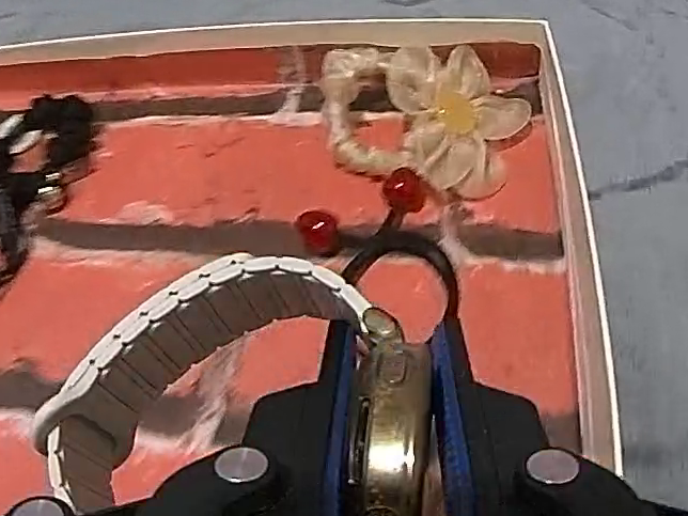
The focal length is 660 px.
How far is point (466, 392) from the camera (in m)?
0.090
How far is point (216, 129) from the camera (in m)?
0.300
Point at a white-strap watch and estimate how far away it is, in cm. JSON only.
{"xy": [86, 431], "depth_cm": 10.6}
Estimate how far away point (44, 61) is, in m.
0.318
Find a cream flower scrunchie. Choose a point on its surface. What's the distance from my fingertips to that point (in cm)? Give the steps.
Where the fingertips would meet: at (391, 360), depth ≈ 12.9 cm
Cream flower scrunchie: at (453, 112), depth ≈ 26.6 cm
Forward = object depth − fingertip depth = 26.6 − 12.9 = 13.7 cm
Right of the fingertips ≈ 2.6 cm
Down from the fingertips ≈ -6.3 cm
Straight-line distance = √(forward² + right² + down²) = √(13.7² + 2.6² + (-6.3)²) = 15.3 cm
